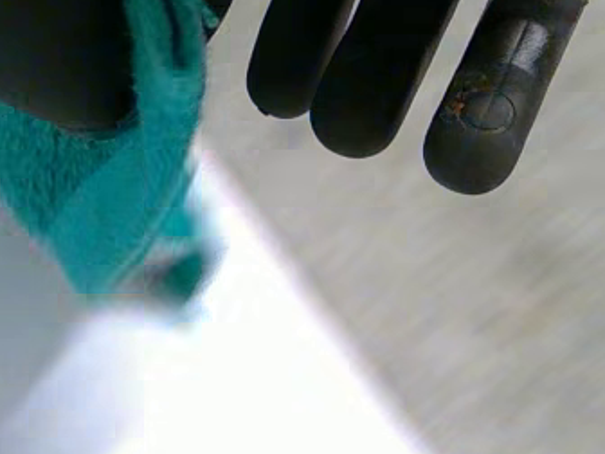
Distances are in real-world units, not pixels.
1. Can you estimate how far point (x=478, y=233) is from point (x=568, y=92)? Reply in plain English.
Around 11.7 centimeters, point to point.
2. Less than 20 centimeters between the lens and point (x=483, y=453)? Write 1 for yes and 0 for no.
0
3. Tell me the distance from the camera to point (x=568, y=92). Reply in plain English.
It's about 49.8 centimeters away.
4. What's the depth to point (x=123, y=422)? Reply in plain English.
It's 29.7 centimeters away.
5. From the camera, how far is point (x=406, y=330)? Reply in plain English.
I'd estimate 55.7 centimeters.
